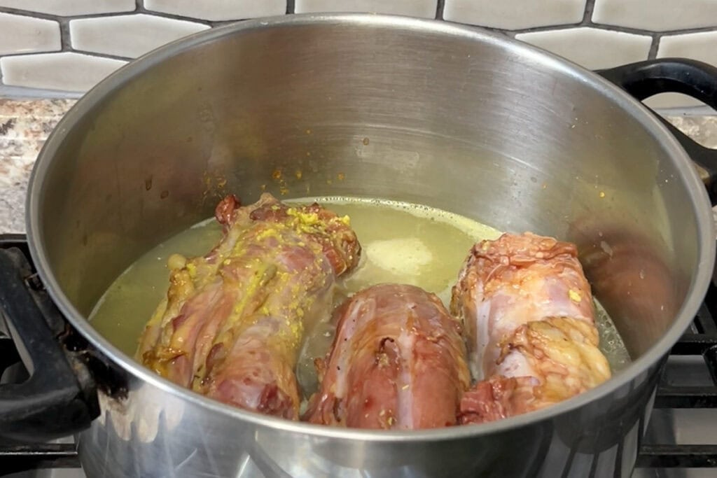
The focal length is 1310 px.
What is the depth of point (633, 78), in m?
0.56
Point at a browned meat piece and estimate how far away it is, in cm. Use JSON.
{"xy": [251, 304], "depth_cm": 52.6}
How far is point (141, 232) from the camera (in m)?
0.59
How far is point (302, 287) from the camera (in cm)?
54.2
